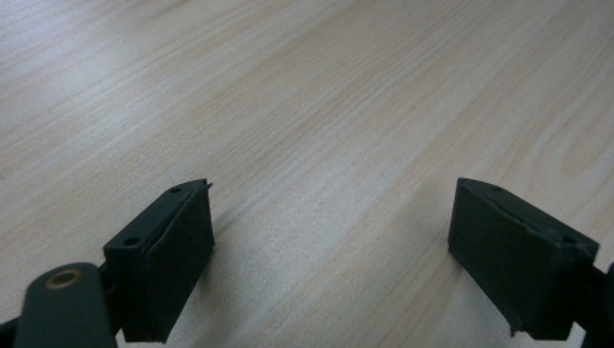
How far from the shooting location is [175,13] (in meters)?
0.163

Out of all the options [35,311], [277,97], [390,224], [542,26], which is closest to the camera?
[35,311]

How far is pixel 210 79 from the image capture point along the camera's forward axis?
0.464ft

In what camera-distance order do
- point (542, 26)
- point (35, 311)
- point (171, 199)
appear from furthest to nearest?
point (542, 26)
point (171, 199)
point (35, 311)

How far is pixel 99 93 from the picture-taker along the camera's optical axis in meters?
0.136

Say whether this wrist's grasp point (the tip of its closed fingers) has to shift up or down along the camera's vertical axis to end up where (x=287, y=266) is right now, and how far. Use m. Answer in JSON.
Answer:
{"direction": "down", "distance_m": 0.023}

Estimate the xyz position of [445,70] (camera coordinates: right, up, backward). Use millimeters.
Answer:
(65, 49, -146)

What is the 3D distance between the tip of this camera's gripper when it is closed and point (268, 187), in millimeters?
24

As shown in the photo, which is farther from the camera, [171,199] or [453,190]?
[453,190]

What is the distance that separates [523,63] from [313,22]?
0.104 metres

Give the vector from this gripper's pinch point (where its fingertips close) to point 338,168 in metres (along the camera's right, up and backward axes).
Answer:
(0.002, 0.009, -0.007)

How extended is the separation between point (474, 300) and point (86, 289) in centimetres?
10.4

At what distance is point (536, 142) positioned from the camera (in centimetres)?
12.8

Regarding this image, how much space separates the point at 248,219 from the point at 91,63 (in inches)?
4.32

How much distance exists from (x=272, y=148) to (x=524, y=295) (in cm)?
9.1

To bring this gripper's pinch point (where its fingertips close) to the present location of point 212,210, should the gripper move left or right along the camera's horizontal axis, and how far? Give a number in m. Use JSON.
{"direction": "left", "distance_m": 0.043}

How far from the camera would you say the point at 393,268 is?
0.339ft

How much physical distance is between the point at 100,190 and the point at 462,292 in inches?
5.14

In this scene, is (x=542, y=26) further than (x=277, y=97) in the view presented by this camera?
Yes

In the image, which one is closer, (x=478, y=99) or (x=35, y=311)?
(x=35, y=311)

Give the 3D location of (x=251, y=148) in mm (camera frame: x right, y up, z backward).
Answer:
(-22, 10, -124)

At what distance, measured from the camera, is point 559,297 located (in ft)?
0.195

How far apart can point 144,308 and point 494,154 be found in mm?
129

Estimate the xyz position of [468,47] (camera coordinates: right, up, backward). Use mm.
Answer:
(80, 63, -155)

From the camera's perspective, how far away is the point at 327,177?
119 mm

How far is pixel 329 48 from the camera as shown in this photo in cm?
15.2

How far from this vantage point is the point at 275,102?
0.136 meters
